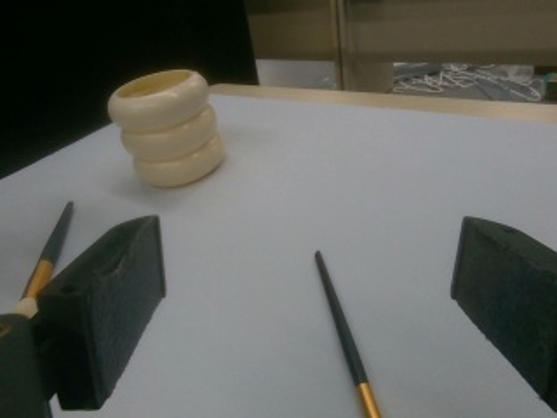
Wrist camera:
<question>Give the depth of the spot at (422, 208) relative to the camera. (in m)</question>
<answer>0.308 metres</answer>
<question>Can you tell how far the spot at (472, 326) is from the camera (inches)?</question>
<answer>8.5 inches</answer>
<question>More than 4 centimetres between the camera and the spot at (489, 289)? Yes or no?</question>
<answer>Yes</answer>
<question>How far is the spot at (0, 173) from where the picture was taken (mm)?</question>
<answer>568 millimetres</answer>
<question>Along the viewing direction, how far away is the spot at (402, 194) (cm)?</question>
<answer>32.7 centimetres</answer>
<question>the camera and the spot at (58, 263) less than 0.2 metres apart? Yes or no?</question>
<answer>No</answer>
